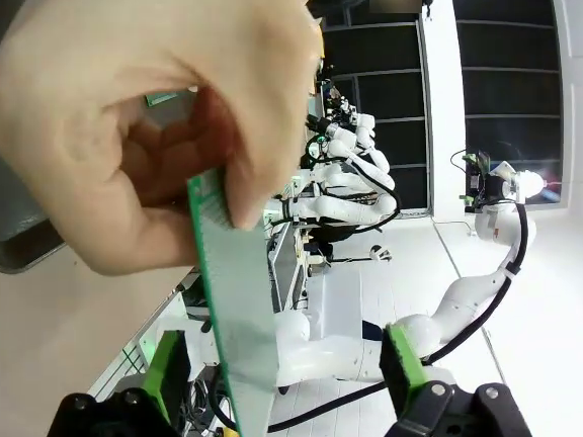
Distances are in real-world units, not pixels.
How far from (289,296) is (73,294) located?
6.097 feet

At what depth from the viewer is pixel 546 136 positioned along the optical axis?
208.13 inches

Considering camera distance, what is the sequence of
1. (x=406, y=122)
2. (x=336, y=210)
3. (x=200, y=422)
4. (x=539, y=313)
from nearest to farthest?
(x=200, y=422) < (x=336, y=210) < (x=539, y=313) < (x=406, y=122)

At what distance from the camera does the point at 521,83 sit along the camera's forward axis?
5.097 metres

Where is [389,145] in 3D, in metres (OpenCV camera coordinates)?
(1.682, -1.261, 6.050)

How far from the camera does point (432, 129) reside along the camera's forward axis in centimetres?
573.2

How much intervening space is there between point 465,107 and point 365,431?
5186 millimetres

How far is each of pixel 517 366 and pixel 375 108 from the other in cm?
453.0

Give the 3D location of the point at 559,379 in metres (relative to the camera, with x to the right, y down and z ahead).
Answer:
(2.498, 1.492, 2.497)

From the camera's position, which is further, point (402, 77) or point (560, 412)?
point (402, 77)

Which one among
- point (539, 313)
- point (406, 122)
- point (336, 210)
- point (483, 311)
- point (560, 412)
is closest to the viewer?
point (483, 311)

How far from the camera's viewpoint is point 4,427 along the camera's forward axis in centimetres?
29.5

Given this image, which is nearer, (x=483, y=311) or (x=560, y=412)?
(x=483, y=311)

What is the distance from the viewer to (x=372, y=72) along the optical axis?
563.7 centimetres

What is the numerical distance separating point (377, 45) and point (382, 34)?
0.198m

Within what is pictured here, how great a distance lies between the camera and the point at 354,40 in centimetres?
550.5

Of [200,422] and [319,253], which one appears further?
[319,253]

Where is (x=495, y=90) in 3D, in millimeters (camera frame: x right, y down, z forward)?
(3463, -2168, 5263)

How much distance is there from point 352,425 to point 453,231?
4108mm

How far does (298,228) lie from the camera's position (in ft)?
8.743

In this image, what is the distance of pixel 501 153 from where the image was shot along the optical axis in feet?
18.422

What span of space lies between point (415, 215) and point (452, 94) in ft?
7.433

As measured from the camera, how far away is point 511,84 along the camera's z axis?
5.148 metres
